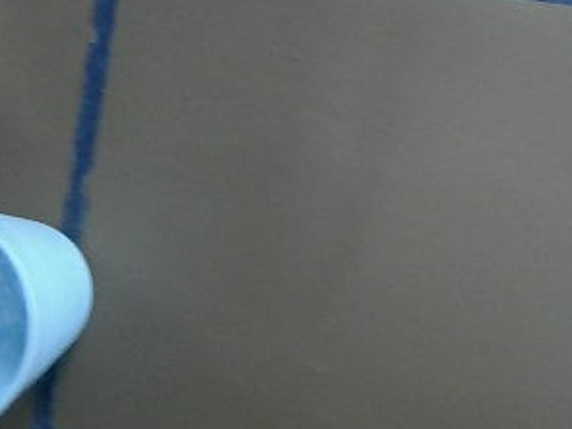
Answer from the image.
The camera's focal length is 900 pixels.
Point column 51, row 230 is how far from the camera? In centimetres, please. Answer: 36.1
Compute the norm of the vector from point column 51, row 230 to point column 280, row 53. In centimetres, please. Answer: 11.4
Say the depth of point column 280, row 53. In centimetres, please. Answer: 35.9
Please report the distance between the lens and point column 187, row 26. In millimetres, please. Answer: 364
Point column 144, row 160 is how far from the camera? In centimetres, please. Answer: 36.8
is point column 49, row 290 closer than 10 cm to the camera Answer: No
